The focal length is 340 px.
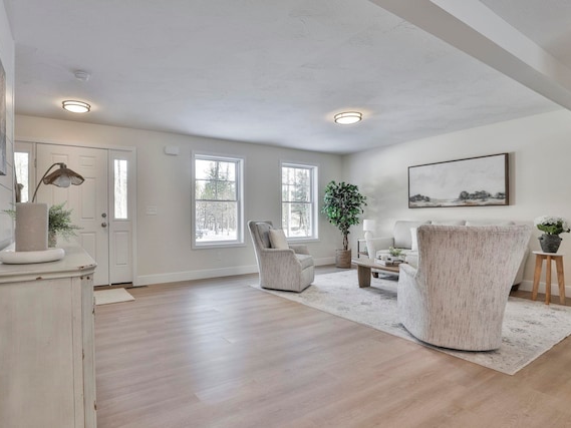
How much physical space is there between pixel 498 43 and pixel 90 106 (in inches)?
170

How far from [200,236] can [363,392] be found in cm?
444

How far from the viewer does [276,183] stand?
664 centimetres

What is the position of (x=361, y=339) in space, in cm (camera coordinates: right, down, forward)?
(65, 107, 288)

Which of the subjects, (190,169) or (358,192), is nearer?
(190,169)

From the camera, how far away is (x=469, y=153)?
533cm

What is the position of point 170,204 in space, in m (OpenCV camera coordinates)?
(-1.88, -0.15, 5.59)

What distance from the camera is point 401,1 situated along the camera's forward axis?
179 centimetres

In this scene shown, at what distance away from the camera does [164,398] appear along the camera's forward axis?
2.00 metres

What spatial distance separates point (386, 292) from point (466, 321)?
2057 millimetres

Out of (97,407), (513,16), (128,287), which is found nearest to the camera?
(97,407)

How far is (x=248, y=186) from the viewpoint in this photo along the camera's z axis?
20.7ft

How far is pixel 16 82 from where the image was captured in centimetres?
349

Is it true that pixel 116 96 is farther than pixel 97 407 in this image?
Yes

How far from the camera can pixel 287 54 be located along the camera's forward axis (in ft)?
9.49

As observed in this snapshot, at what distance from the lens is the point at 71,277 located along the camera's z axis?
3.93ft

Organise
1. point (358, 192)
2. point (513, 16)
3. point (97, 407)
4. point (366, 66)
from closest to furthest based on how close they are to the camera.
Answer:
1. point (97, 407)
2. point (513, 16)
3. point (366, 66)
4. point (358, 192)

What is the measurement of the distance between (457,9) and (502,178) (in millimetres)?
3697

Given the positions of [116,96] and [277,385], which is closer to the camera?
[277,385]

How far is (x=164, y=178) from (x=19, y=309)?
4.63 meters

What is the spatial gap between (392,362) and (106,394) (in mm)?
1873

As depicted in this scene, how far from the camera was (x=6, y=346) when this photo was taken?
111 cm

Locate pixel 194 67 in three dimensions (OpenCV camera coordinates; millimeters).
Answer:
(-841, -1353, 3154)
